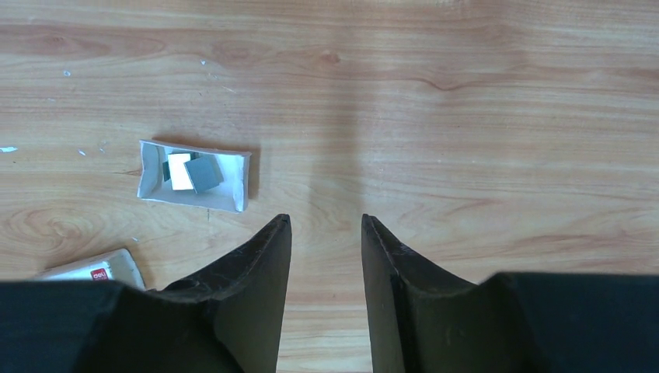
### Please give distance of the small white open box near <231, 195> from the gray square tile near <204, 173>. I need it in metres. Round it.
approximately 0.02m

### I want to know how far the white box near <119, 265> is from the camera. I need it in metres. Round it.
approximately 0.18m

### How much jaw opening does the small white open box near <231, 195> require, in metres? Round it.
approximately 0.03m

